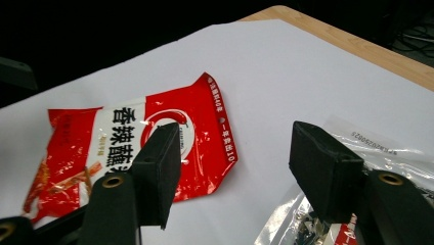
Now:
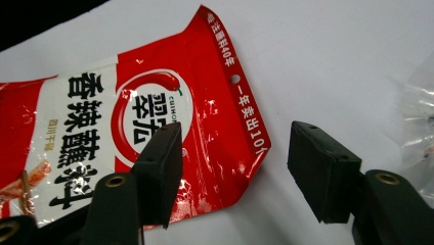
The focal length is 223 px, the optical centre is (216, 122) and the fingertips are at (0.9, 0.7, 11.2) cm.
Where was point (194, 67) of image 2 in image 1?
[197, 110]
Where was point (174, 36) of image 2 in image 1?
[184, 88]
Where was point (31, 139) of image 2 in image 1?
[89, 147]
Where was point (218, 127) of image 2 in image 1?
[208, 148]
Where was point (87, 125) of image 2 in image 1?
[125, 141]
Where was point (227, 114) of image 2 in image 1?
[215, 141]
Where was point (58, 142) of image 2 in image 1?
[106, 151]
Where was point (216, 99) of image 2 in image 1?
[209, 131]
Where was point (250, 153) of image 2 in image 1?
[225, 164]
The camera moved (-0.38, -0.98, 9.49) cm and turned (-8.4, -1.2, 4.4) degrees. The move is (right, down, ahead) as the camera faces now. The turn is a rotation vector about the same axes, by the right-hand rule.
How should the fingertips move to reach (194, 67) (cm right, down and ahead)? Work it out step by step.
Same point in image 1: (197, 110)
Lens distortion: small
With the camera's turn undone = (197, 110) rotated by (8.4, 1.2, -4.4) degrees = (199, 78)
Disparity in y = 78 - 67 = 11 px
Pixels from centre = 78 - 122 = -44 px
Depth = (focal length × move down - pixels from centre × move ahead) / disparity = (223 × (-0.98) - (-44) × 9.49) / 11 = (-218.54 - (-417.56)) / 11 = 199.02 / 11 = 18.1 cm
Right of the camera = (x - centre x) × depth / focal length = (194 - 216) × 18.1 / 223 = -1.8 cm
Down from the camera = (y - centre y) × depth / focal length = (67 - 122) × 18.1 / 223 = -4.5 cm
From the fingertips = (right, down, depth) - fingertips = (-1.8, -4.5, 18.1) - (0.9, 0.7, 11.2) = (-2.7, -5.2, 6.9) cm
Between the fingers? no
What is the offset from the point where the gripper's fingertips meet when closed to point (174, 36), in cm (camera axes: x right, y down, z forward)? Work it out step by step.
Same point in image 1: (184, 88)
Lens distortion: small
With the camera's turn undone = (184, 88) rotated by (8.4, 1.2, -4.4) degrees = (184, 56)
Disparity in y = 56 - 36 = 20 px
Pixels from centre = 56 - 122 = -66 px
Depth = (focal length × move down - pixels from centre × move ahead) / disparity = (223 × (-0.98) - (-66) × 9.49) / 20 = (-218.54 - (-626.34)) / 20 = 407.8 / 20 = 20.4 cm
Right of the camera = (x - centre x) × depth / focal length = (174 - 216) × 20.4 / 223 = -3.8 cm
Down from the camera = (y - centre y) × depth / focal length = (36 - 122) × 20.4 / 223 = -7.9 cm
From the fingertips = (right, down, depth) - fingertips = (-3.8, -7.9, 20.4) - (0.9, 0.7, 11.2) = (-4.7, -8.6, 9.2) cm
Between the fingers? no
